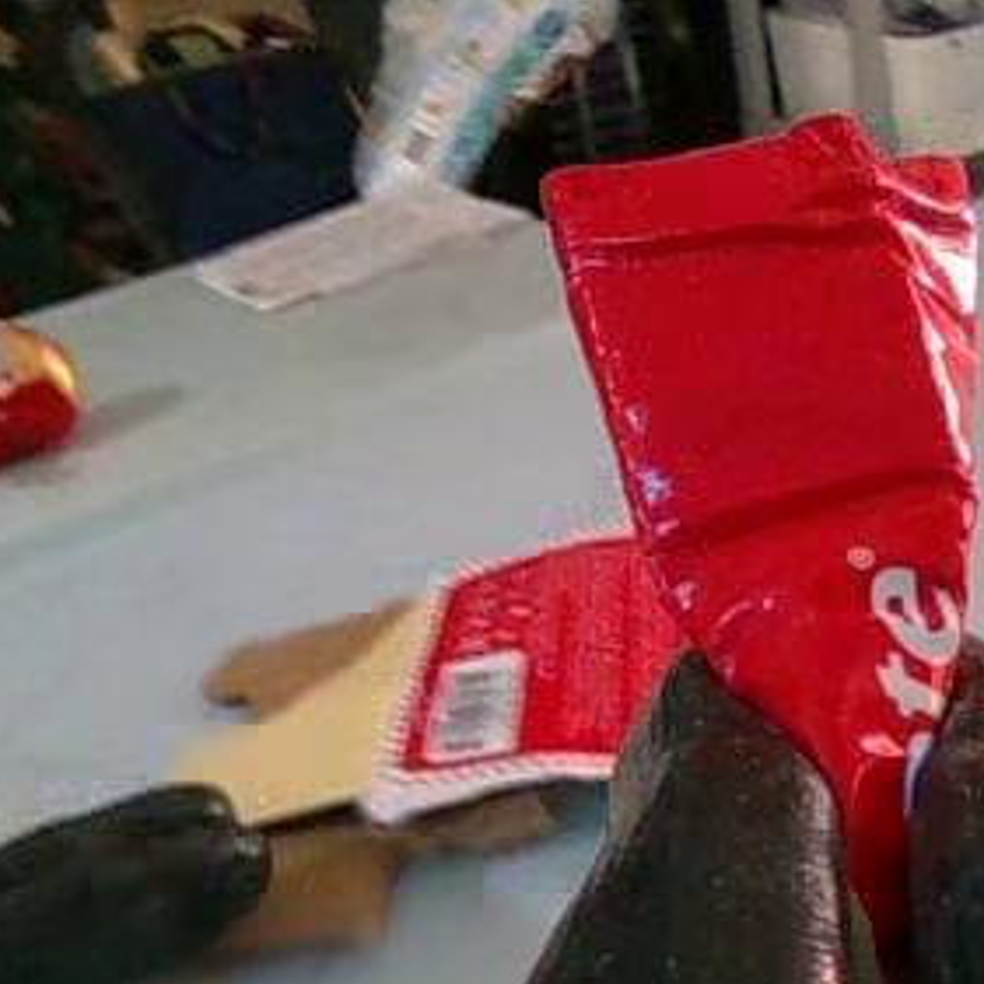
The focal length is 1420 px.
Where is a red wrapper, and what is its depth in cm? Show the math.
Pixel: (796, 442)
Edges: (653, 567), (979, 499)
Size in the image = sqrt((979 - 653)^2 + (567 - 499)^2) = 333 px
Physical size ≈ 2.2 cm
Distance = focal length * physical size / size in the image = 1420 * 2.2 / 333 = 9.4 cm
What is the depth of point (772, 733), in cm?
8.1
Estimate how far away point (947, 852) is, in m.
0.069
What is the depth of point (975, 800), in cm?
7.2
